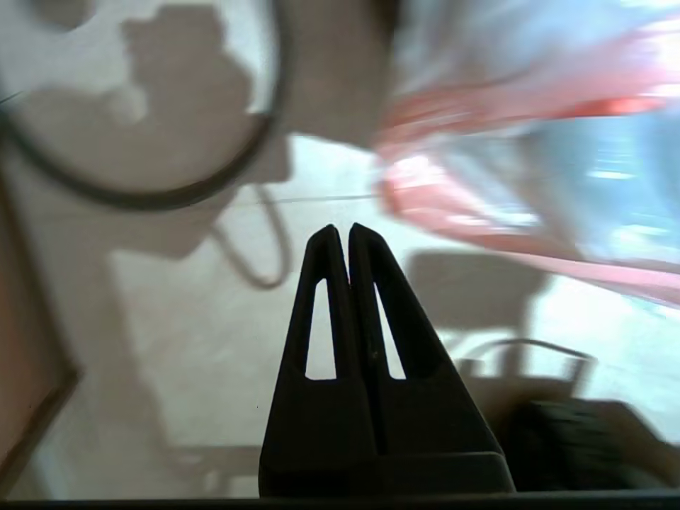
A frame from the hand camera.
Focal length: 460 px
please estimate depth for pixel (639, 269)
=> About 37.6 cm.
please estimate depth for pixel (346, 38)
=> About 36.9 cm.
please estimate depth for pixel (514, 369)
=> About 49.6 cm.
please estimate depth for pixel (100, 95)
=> About 36.6 cm.
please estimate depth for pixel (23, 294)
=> About 39.0 cm.
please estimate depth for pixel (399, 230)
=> About 42.5 cm.
